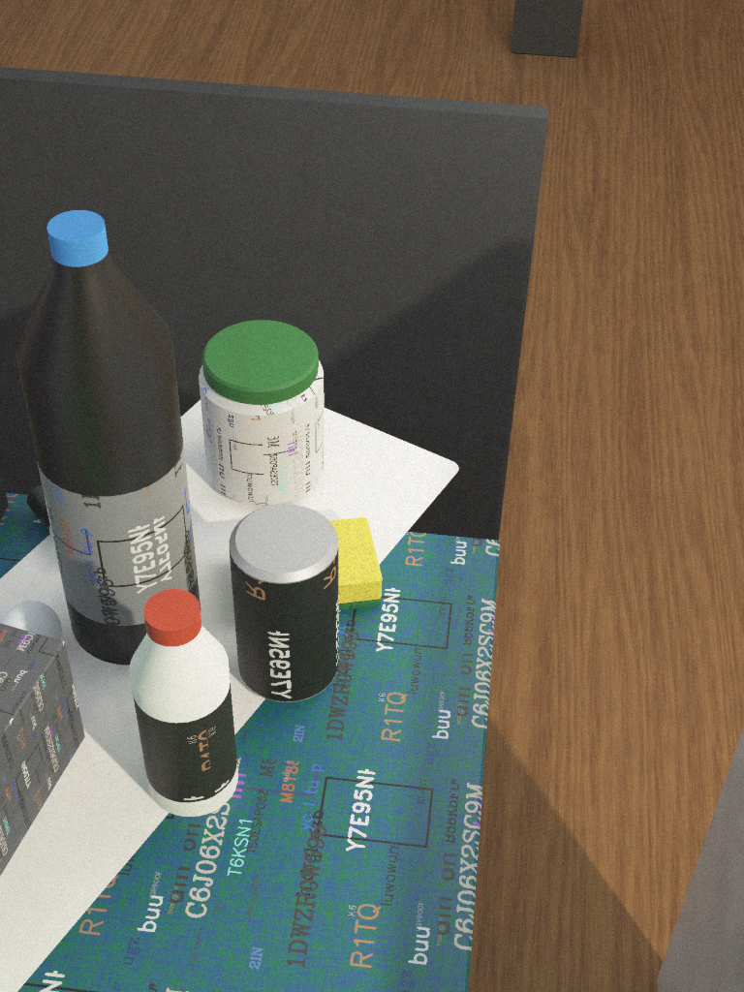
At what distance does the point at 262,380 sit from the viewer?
3.082 feet

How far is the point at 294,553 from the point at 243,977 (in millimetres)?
240

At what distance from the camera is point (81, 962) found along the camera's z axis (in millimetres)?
749

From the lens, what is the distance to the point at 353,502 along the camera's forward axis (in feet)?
3.330

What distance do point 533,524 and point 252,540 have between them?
1.133 meters

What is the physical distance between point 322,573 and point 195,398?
623mm

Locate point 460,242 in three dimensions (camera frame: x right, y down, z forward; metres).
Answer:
(0.080, -0.229, 1.225)

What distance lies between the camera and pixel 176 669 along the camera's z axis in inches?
28.92

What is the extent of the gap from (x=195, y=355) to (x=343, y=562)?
485 mm

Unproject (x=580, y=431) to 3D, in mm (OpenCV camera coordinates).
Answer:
(316, -97, 2053)

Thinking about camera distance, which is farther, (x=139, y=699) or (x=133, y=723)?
(x=133, y=723)

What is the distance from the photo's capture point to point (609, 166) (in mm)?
2617

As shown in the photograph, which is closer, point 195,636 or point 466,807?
point 195,636

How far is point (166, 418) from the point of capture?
78.3 centimetres

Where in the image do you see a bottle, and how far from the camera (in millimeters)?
[184, 708], 744 millimeters

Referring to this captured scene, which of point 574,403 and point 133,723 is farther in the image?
point 574,403

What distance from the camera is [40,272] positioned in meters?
1.304

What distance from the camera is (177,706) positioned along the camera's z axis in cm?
74.2
